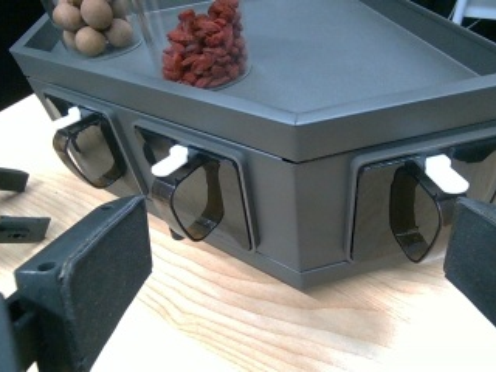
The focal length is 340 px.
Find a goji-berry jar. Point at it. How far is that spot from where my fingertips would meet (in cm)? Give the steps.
Where the fingertips would meet: pixel (293, 211), depth ≈ 11.2 cm
Goji-berry jar: pixel (191, 28), depth ≈ 18.9 cm
Forward = object depth - fingertip depth = 18.9 - 11.2 = 7.7 cm
Right of the fingertips ≈ -5.2 cm
Down from the fingertips ≈ -9.8 cm
Straight-line distance = √(forward² + right² + down²) = √(7.7² + (-5.2)² + (-9.8)²) = 13.5 cm
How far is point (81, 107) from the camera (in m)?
0.23
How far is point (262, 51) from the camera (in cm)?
25.0
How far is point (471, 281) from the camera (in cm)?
8.6
